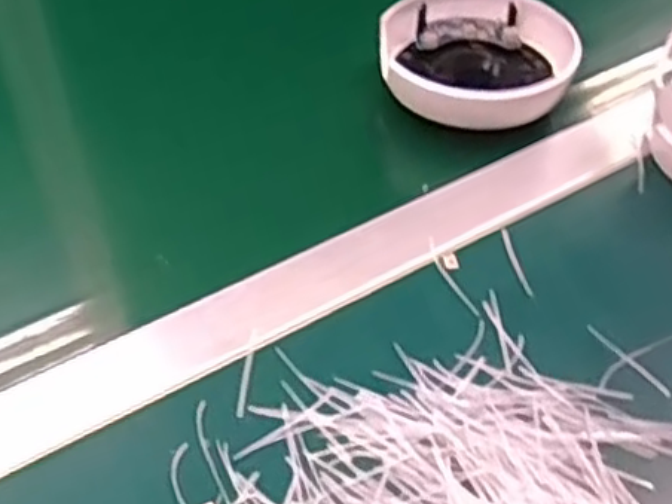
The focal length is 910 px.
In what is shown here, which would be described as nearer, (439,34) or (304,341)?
(304,341)

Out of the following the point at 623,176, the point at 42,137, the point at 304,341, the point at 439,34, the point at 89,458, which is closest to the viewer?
the point at 89,458

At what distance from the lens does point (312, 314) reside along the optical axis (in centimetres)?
43.5

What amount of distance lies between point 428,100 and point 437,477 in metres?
0.23

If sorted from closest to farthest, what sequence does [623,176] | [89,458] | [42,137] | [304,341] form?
1. [89,458]
2. [304,341]
3. [623,176]
4. [42,137]

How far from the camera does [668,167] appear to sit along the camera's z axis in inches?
19.70

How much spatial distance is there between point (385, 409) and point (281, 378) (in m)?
0.05

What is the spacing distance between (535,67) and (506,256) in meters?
0.16

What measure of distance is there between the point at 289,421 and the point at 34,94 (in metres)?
0.58

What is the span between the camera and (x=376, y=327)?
16.87 inches

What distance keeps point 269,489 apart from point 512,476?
98 mm

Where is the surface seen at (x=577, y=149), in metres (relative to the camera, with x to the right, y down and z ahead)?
(0.145, -0.062, 0.542)

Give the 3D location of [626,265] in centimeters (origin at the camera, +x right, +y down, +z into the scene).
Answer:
(14.8, 0.7, 45.8)

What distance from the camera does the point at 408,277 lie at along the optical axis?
1.478ft

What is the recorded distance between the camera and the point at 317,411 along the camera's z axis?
0.39 metres

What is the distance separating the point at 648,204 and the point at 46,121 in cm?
59.1

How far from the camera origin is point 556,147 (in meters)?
0.54

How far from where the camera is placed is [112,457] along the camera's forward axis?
0.38 meters

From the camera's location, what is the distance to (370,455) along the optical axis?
374 mm

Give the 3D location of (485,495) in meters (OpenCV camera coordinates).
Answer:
(0.060, 0.097, 0.360)

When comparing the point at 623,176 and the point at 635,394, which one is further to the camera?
the point at 623,176

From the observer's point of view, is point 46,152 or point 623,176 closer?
point 623,176

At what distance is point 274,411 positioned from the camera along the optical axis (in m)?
0.39
